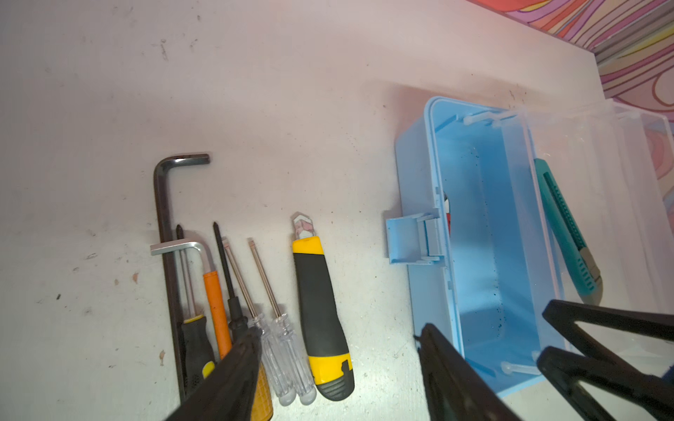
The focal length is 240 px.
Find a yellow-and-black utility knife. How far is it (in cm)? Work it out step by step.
Location: (321, 313)
Edge pixels: (299, 311), (335, 302)
Span in pixels = √((335 - 299)² + (311 - 302)²) = 37 px
Actual span ≈ 3.5 cm
Depth = focal length · actual span / span in pixels = 240 · 3.5 / 37 = 22.7 cm
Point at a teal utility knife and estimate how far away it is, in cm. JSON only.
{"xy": [568, 233], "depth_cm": 25.2}
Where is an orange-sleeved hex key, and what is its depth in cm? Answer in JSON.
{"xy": [215, 295], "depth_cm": 20.2}
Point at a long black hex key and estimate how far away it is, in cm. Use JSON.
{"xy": [162, 218], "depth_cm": 20.0}
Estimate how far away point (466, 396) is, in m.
0.06
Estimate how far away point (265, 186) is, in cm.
24.0
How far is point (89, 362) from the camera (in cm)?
17.6
